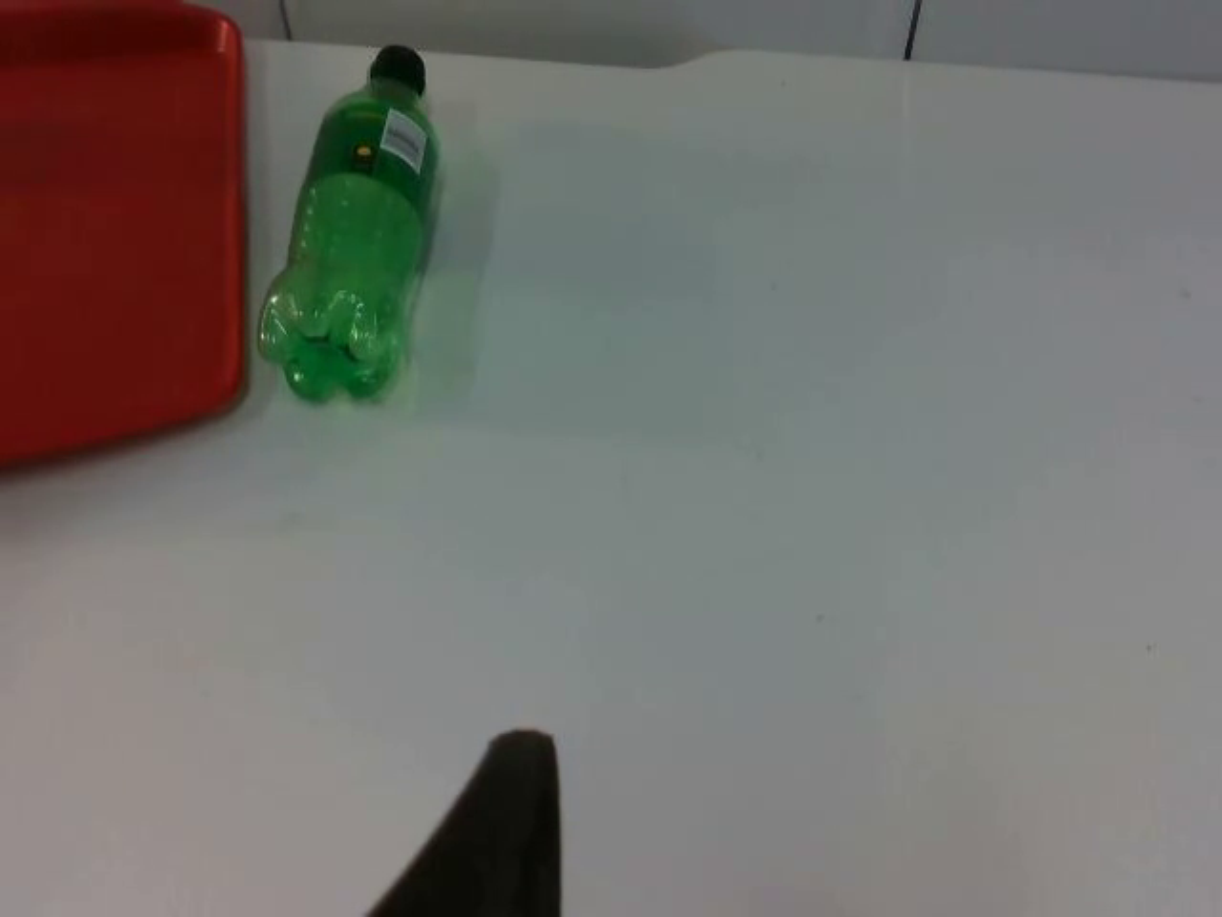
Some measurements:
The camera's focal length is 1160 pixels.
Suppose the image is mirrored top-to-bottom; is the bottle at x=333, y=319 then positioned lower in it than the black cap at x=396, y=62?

no

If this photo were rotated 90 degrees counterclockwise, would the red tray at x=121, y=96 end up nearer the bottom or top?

bottom

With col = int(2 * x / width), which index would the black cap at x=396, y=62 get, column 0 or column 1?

column 0

